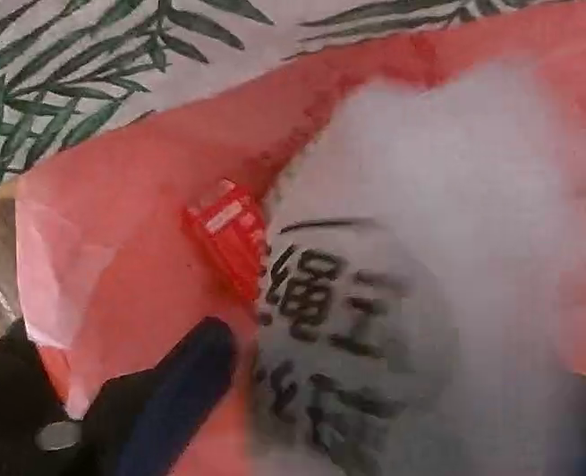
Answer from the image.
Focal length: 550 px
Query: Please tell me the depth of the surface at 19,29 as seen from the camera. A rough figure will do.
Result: About 88 mm from the camera.
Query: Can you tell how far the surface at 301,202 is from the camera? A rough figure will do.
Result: 110 mm from the camera.
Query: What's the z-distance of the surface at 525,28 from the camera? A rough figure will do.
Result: About 240 mm from the camera.
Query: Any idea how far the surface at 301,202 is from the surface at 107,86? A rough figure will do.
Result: It's about 58 mm.
